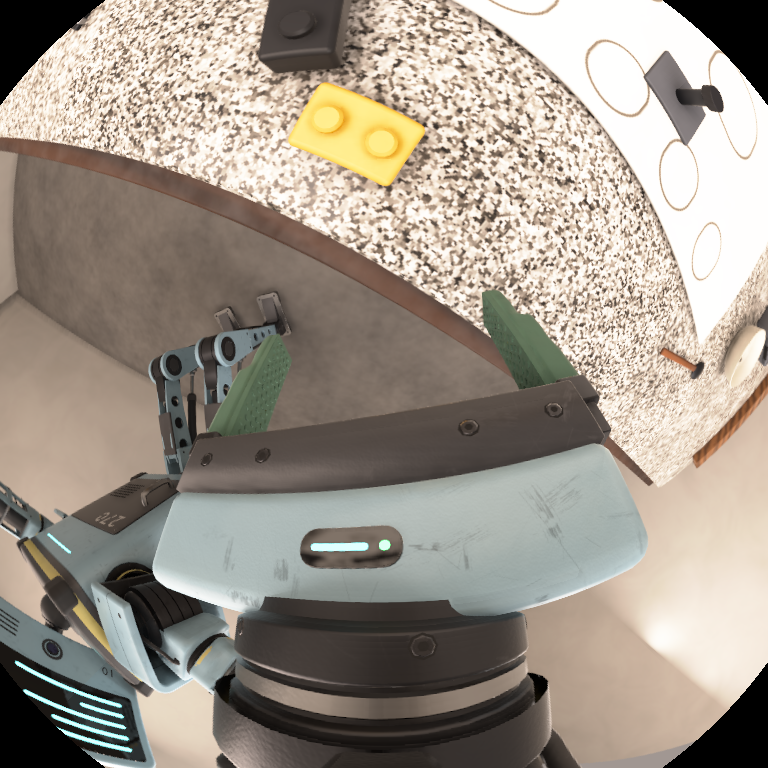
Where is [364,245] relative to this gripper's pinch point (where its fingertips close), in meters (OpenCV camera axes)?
(-0.016, -0.099, 0.097)

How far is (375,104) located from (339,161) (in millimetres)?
54

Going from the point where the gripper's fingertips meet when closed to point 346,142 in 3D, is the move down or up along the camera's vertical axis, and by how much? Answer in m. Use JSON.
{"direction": "up", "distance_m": 0.145}

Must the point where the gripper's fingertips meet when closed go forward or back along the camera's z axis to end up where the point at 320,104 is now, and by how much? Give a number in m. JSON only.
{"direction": "back", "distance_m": 0.018}

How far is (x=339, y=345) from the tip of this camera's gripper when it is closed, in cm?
106.8

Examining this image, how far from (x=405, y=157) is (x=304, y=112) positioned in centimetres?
8.5

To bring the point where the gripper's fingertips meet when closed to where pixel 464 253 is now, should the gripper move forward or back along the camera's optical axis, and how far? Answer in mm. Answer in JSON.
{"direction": "forward", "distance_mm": 101}

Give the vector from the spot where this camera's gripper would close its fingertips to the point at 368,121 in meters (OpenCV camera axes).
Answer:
(-0.009, -0.157, -0.006)

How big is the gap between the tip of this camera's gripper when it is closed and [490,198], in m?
0.184

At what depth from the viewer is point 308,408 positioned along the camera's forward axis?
1.439 metres

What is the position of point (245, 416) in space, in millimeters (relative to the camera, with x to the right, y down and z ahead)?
(-57, 13, 108)

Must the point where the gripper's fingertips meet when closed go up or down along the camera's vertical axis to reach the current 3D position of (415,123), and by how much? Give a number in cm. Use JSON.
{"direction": "up", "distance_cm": 15.8}

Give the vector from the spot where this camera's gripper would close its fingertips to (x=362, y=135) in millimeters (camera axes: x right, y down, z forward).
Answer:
(-13, -149, 1)

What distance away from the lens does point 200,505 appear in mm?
56

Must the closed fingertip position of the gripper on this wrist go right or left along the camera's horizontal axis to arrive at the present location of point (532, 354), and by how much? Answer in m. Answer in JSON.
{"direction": "right", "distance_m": 0.055}

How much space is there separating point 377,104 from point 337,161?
55 millimetres

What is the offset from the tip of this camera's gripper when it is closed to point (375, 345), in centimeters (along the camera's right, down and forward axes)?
(-3.4, -13.1, 104.6)

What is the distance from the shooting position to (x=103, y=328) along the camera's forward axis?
1.040 m

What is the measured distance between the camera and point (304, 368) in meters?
1.269

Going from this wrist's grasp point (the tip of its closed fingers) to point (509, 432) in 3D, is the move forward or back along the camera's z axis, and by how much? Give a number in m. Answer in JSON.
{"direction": "back", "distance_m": 0.093}
